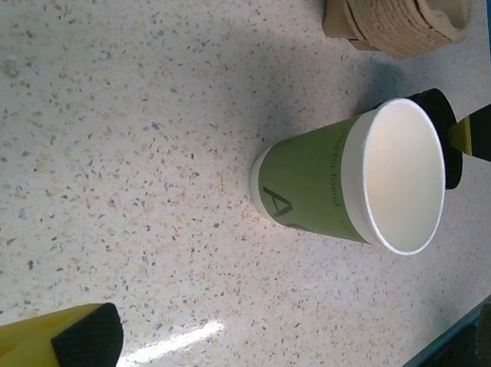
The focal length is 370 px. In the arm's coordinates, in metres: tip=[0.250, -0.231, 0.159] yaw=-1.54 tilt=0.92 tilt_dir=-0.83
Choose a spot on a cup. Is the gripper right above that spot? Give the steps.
Cup: pixel (362, 179)
Spot straight below the gripper: (106, 265)
Error right in the picture ≈ 0.078 m
Error up in the picture ≈ 0.046 m
Picture right, in the arm's axes = (cos(yaw), sin(yaw)) = (cos(-1.54), sin(-1.54)) = (0.031, -1.000)
Picture up, in the arm's axes = (-sin(yaw), cos(yaw)) = (1.000, 0.031)
Move = error right × picture right + error up × picture up = 0.078 × (0.031, -1.000) + 0.046 × (1.000, 0.031) = (0.048, -0.077) m
Goal = tip + move = (0.250, -0.231) + (0.048, -0.077) = (0.298, -0.308) m
Distance to move = √(0.048² + (-0.077)²) = 0.091 m
Lined up (within 0.02 m)? 0.091 ≥ 0.02, so no
